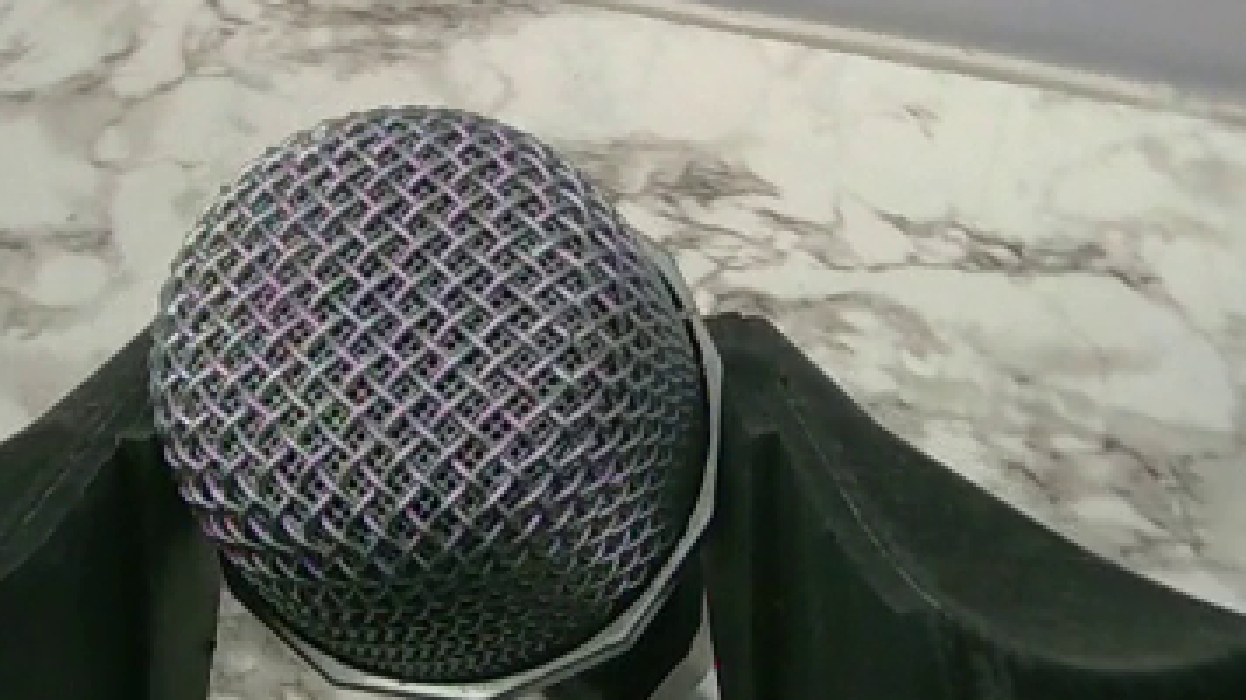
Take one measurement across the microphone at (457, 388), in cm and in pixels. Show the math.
True size ≈ 4.5 cm
Endpoints: (247, 599), (626, 220)
Apparent size = √((626 - 247)² + (599 - 220)²) = 536 px
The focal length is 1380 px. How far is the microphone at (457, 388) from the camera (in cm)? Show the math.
Depth = focal length · true size / apparent size = 1380 · 4.5 / 536 = 11.6 cm
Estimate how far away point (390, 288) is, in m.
0.11
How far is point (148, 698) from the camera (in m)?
0.11
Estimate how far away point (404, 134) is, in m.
0.12
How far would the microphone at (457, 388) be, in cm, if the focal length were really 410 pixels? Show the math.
Depth = focal length · true size / apparent size = 410 · 4.5 / 536 = 3.4 cm
